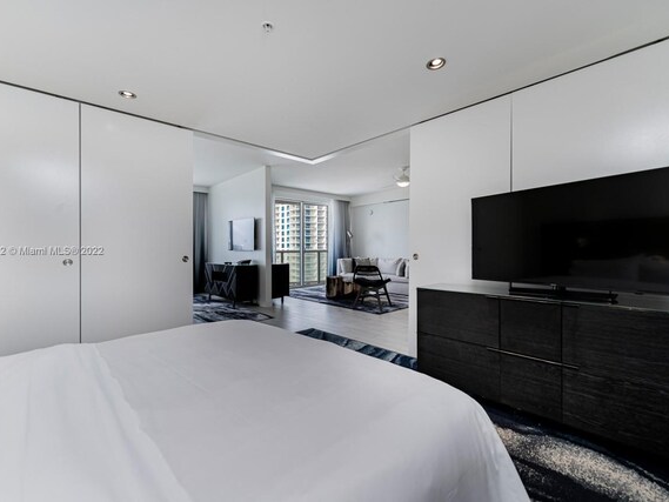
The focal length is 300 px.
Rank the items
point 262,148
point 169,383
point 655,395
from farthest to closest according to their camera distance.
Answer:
point 262,148 → point 655,395 → point 169,383

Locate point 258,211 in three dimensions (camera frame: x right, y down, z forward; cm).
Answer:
(-150, -78, 572)

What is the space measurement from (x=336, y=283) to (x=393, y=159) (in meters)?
2.81

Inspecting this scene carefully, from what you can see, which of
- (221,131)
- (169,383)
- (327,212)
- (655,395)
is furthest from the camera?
(327,212)

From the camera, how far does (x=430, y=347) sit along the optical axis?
256 cm

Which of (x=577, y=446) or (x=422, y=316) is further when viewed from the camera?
(x=422, y=316)

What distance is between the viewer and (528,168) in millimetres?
2472

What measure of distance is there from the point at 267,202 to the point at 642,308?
16.6 ft

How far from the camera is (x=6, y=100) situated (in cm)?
229

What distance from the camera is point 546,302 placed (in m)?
1.98

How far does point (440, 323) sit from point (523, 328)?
60 cm

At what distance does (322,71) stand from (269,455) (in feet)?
7.99

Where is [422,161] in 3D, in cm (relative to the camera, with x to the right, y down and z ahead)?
(93, -95, 315)

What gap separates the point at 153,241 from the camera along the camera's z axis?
9.87 feet

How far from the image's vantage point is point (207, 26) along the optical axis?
178 centimetres

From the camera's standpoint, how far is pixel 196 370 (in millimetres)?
1227

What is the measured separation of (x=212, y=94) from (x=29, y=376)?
237 centimetres

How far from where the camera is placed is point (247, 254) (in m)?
6.08

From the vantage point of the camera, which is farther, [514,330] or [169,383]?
[514,330]

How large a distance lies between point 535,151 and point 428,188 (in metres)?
0.94

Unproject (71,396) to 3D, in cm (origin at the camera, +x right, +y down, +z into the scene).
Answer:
(-90, 50, 98)

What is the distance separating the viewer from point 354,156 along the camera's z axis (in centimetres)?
495

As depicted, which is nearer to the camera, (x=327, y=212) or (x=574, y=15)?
(x=574, y=15)
